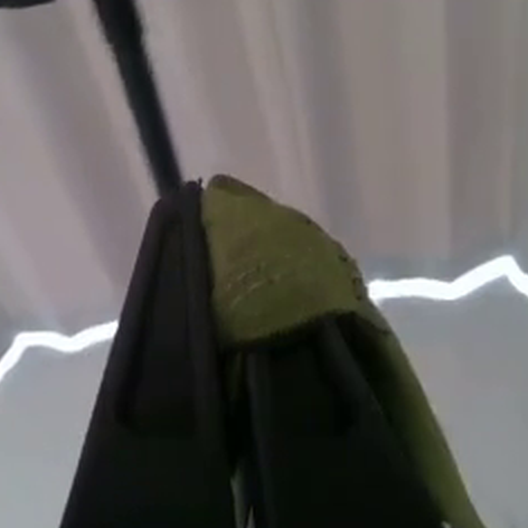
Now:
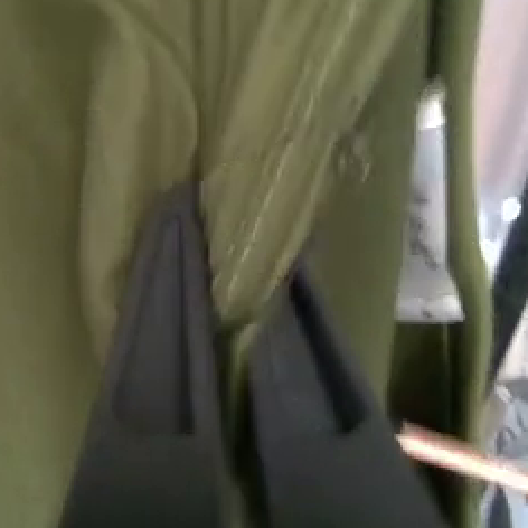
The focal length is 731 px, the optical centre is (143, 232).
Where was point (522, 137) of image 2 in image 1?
out of view
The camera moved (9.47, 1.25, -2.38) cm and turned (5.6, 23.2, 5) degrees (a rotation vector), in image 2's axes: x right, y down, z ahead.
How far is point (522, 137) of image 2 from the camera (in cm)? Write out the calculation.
In image 1: out of view, so can't triangulate
Depth ≈ 155.6 cm
